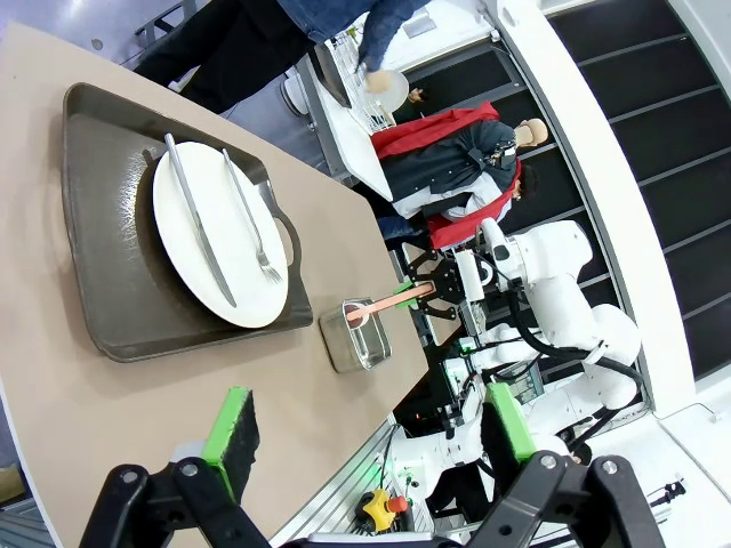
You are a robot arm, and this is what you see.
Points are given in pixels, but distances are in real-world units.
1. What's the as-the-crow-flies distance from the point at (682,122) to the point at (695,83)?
0.638 metres
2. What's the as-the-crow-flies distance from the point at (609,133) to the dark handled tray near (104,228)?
5.041 metres
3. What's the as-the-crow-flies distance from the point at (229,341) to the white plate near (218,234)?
0.143 metres
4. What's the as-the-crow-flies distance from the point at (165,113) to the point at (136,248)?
0.229 metres
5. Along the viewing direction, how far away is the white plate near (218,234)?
0.503 metres
